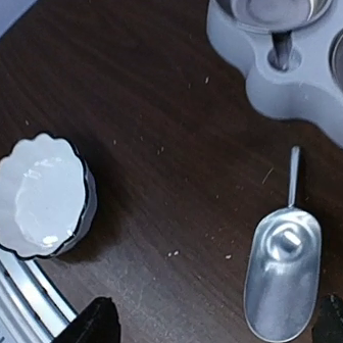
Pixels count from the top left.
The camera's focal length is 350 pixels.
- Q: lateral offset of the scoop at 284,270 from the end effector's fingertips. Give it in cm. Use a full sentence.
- The TCP must translate sideways to align with the scoop at 284,270, by 5.8 cm to the right.
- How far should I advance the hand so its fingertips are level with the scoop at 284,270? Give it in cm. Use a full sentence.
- The axial distance from the jaws to the scoop at 284,270 is 13.1 cm.
